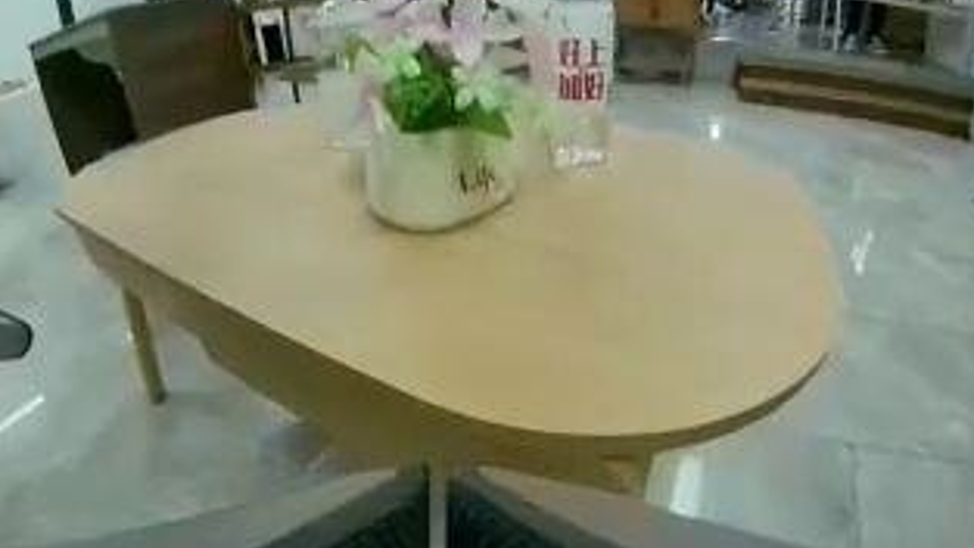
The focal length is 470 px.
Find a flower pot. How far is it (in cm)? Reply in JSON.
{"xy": [434, 179], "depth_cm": 34.5}
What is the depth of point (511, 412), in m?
0.203
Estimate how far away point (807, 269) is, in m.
0.271
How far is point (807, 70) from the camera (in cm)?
238.0
